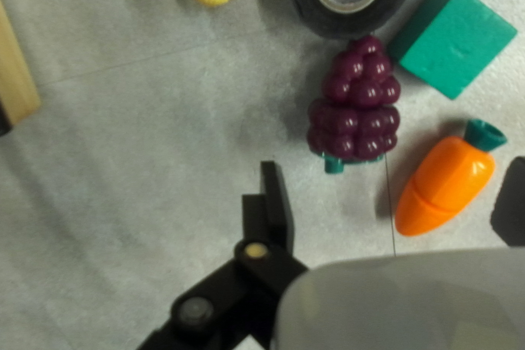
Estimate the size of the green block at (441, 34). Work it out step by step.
True size ≈ 4.3 cm
Opposite edges: (414, 13), (484, 68)
Apparent size = √((484 − 414)² + (68 − 13)²) = 89 px
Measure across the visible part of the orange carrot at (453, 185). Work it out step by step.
True size ≈ 3.3 cm
Opposite edges: (424, 159), (470, 201)
Apparent size = √((470 − 424)² + (201 − 159)²) = 62 px
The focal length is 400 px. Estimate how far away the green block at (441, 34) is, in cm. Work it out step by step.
Distance from the camera = focal length × true size / apparent size = 400 × 4.3 / 89 = 19.3 cm
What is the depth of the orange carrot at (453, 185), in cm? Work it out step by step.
Distance from the camera = focal length × true size / apparent size = 400 × 3.3 / 62 = 21.3 cm
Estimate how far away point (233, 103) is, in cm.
23.9
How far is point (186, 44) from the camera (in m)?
0.22
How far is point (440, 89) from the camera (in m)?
0.19
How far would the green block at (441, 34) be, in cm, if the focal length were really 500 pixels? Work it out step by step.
Distance from the camera = focal length × true size / apparent size = 500 × 4.3 / 89 = 24.2 cm
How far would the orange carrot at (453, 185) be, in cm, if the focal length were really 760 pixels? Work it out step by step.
Distance from the camera = focal length × true size / apparent size = 760 × 3.3 / 62 = 40.5 cm
